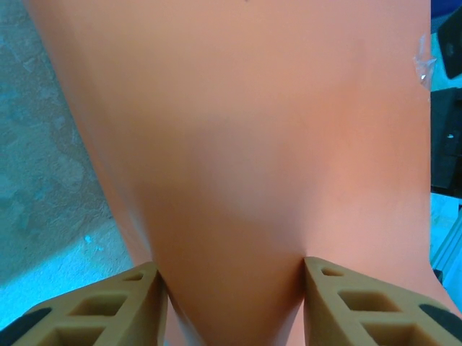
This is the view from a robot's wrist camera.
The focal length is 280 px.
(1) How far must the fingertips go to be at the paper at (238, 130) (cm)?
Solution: 4.7 centimetres.
